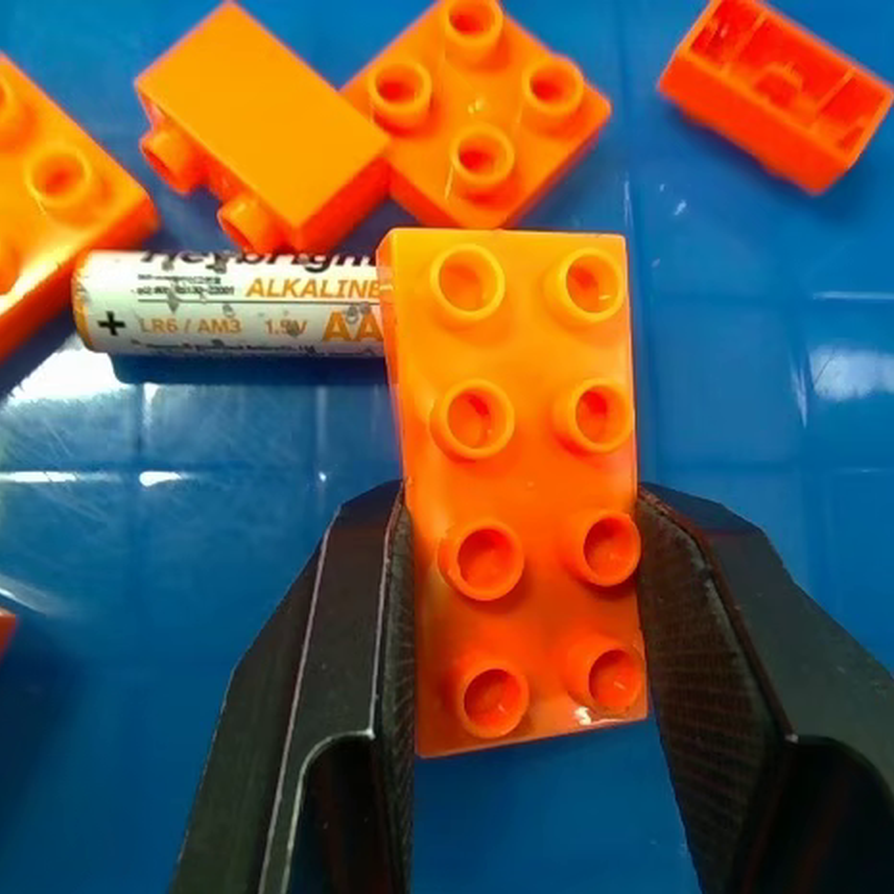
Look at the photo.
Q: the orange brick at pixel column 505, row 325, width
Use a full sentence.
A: Measured across, the orange brick at pixel column 505, row 325 comes to 3 cm.
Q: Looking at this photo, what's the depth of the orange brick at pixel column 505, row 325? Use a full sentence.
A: The range from the camera to the orange brick at pixel column 505, row 325 is 9 cm.
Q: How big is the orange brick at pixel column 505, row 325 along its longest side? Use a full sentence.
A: Lengthwise, the orange brick at pixel column 505, row 325 comes in at around 6 cm.
